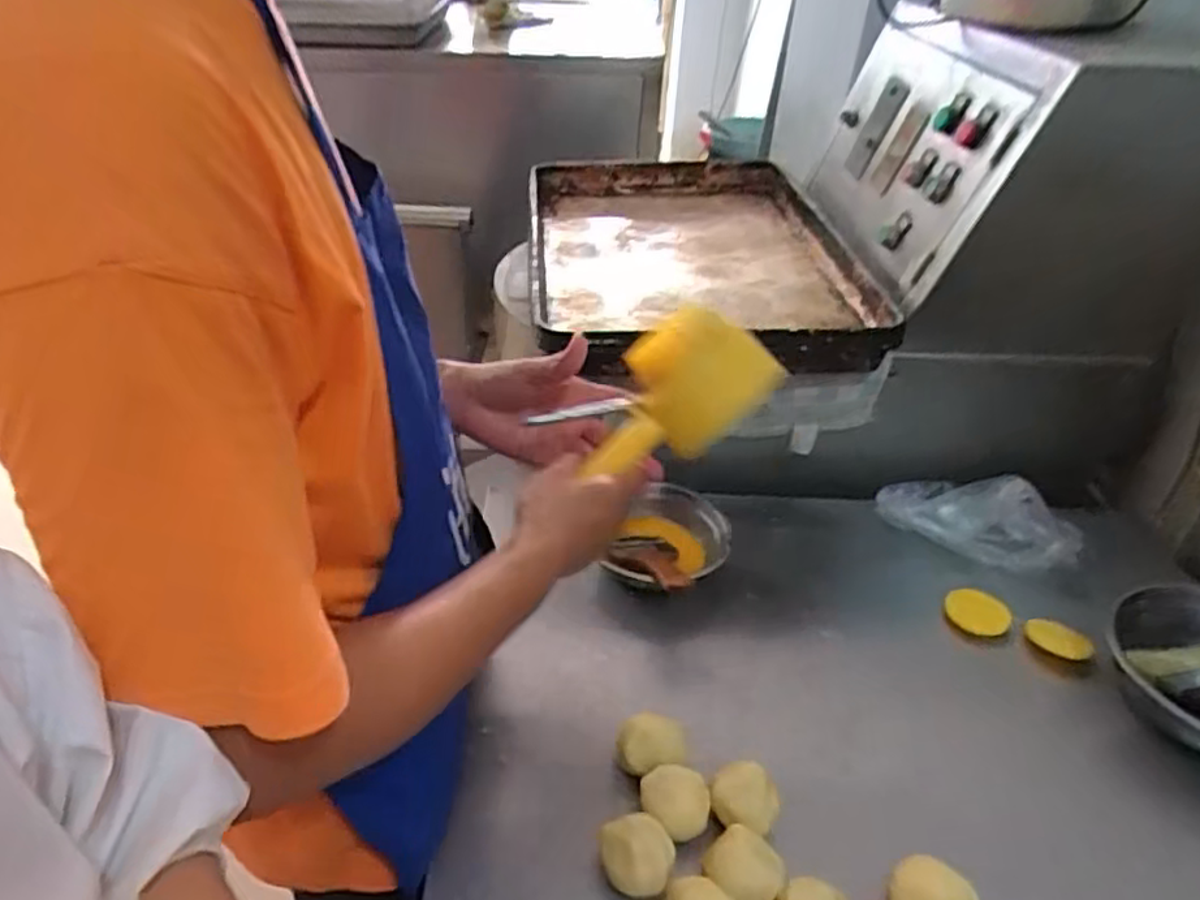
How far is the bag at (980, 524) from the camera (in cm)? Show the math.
Endpoints: (882, 488), (1074, 566)
Actual size ~ 23.7 cm
Apparent size = sqrt((1074 - 882)**2 + (566 - 488)**2) = 207 px
Focal length ~ 820 px
Distance = focal length * actual size / apparent size = 820 * 23.7 / 207 = 93.9 cm
